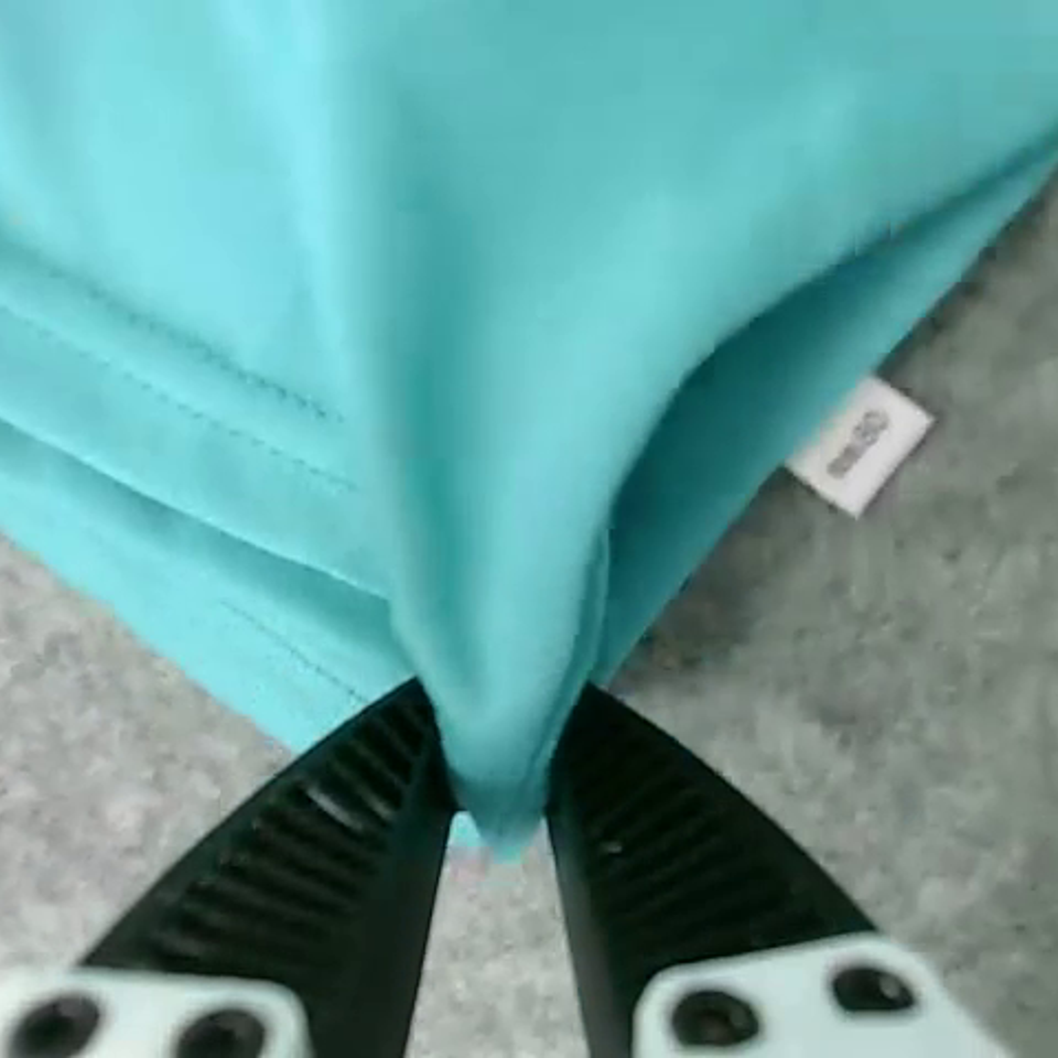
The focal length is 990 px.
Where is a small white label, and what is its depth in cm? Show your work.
Pixel: (878, 428)
Edges: (820, 493), (900, 393)
Size in pixels = √((900 - 820)² + (493 - 393)²) = 128 px
Physical size ≈ 1.6 cm
Distance from the camera = focal length × physical size / size in pixels = 990 × 1.6 / 128 = 12.4 cm
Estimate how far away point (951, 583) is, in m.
0.127
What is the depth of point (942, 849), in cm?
13.5
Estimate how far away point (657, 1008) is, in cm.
7.3
